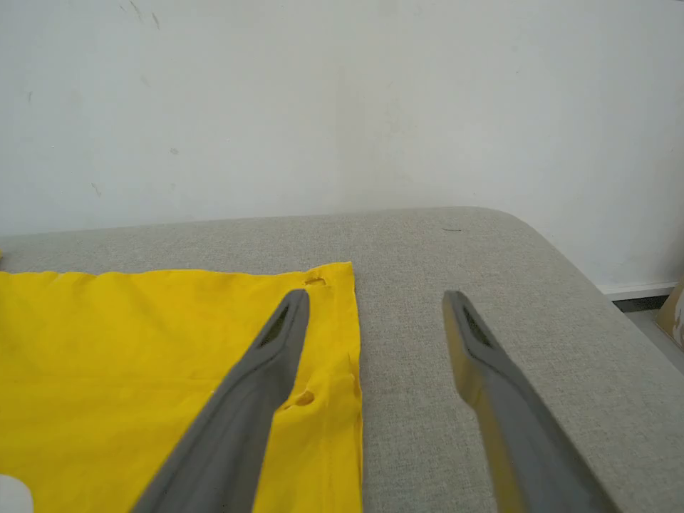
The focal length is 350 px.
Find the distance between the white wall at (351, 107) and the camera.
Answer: Approximately 0.467 m.
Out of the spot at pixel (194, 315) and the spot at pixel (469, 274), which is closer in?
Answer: Going with the spot at pixel (194, 315).
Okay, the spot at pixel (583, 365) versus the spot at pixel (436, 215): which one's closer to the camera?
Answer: The spot at pixel (583, 365) is the nearer one.
